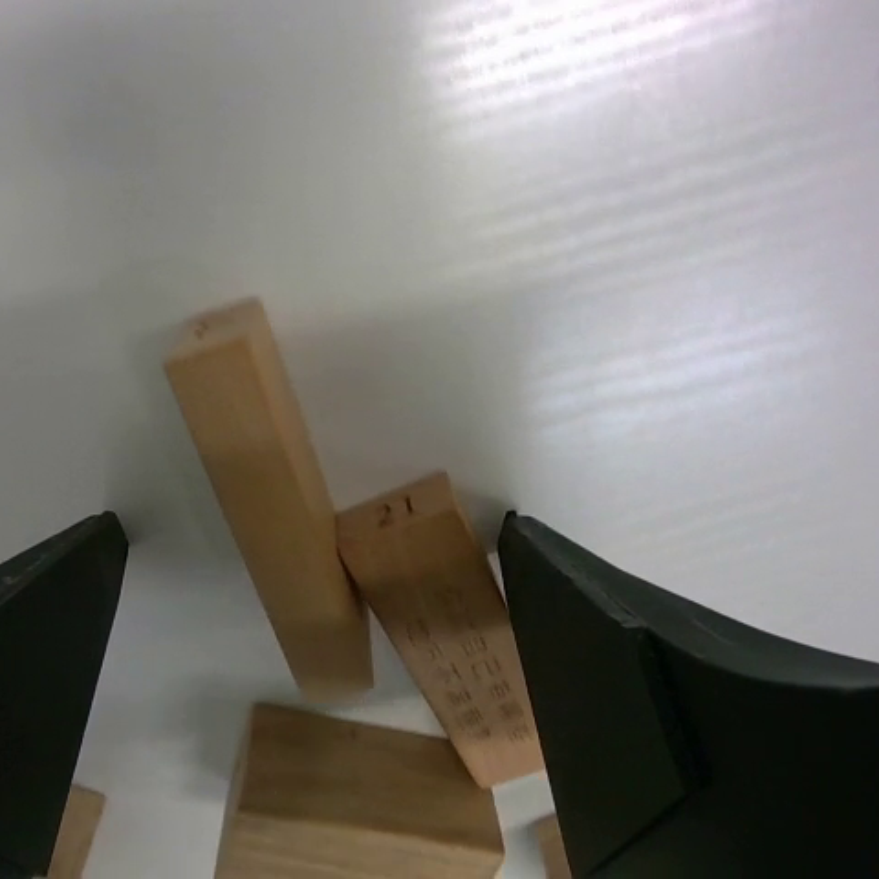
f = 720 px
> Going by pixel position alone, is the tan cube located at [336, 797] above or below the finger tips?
Below.
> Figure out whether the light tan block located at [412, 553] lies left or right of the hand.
Right.
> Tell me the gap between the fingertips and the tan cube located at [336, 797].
Around 6.0 cm.
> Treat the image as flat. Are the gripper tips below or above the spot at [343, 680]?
Above.
